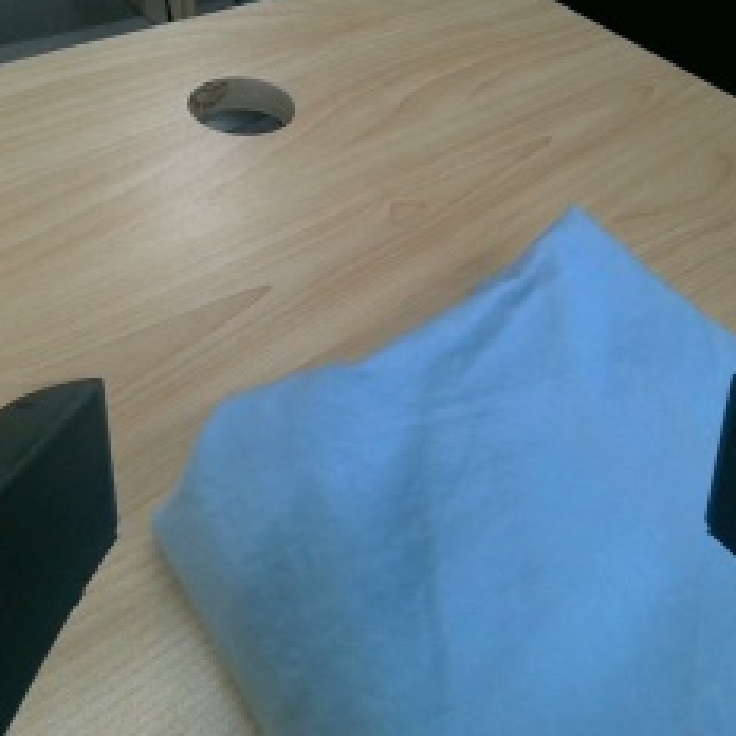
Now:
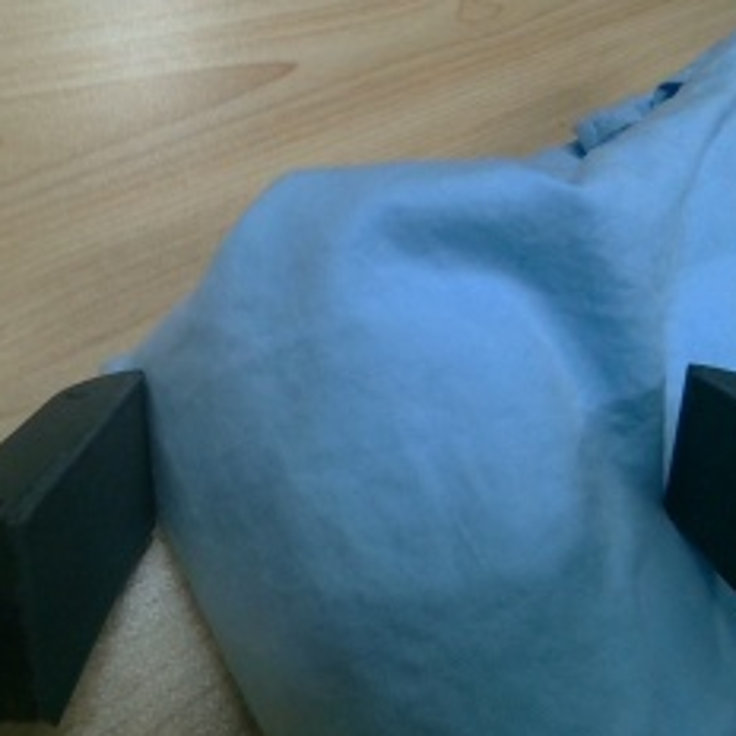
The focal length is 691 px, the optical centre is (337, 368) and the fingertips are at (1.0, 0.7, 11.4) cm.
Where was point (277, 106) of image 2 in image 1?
[258, 319]
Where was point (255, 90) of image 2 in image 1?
[242, 311]
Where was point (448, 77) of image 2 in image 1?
[382, 270]
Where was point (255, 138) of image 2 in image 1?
[244, 345]
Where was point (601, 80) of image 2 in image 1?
[503, 244]
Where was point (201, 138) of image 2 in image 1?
[208, 353]
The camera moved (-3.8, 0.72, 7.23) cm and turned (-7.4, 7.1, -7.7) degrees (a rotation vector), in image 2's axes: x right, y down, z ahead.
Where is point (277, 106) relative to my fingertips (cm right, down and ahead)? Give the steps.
Match in image 1: (258, 319)
Lens distortion: small
Corrected for the turn = (258, 319) rotated by (7.4, -7.1, 7.7) degrees = (181, 209)
Parallax in y = 209 − 106 = 103 px
Pixels from centre = 209 − 368 = -159 px
Depth = (focal length × move down − pixels from centre × move ahead) / parallax = (691 × 0.72 − (-159) × 7.23) / 103 = (497.52 − (-1149.57)) / 103 = 1647.09 / 103 = 16.0 cm
Right of the camera = (x − centre x) × depth / focal length = (277 − 337) × 16.0 / 691 = -1.4 cm
Down from the camera = (y − centre y) × depth / focal length = (106 − 368) × 16.0 / 691 = -6.1 cm
From the fingertips = (right, down, depth) − fingertips = (-1.4, -6.1, 16.0) − (1.0, 0.7, 11.4) = (-2.4, -6.8, 4.6) cm
Between the fingers? no
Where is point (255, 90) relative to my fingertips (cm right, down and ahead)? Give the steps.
Match in image 1: (242, 311)
Lens distortion: small
Corrected for the turn = (242, 311) rotated by (7.4, -7.1, 7.7) degrees = (165, 198)
Parallax in y = 198 − 90 = 108 px
Pixels from centre = 198 − 368 = -170 px
Depth = (focal length × move down − pixels from centre × move ahead) / parallax = (691 × 0.72 − (-170) × 7.23) / 108 = (497.52 − (-1229.1)) / 108 = 1726.62 / 108 = 16.0 cm
Right of the camera = (x − centre x) × depth / focal length = (255 − 337) × 16.0 / 691 = -1.9 cm
Down from the camera = (y − centre y) × depth / focal length = (90 − 368) × 16.0 / 691 = -6.4 cm
From the fingertips = (right, down, depth) − fingertips = (-1.9, -6.4, 16.0) − (1.0, 0.7, 11.4) = (-2.9, -7.1, 4.6) cm
Between the fingers? no
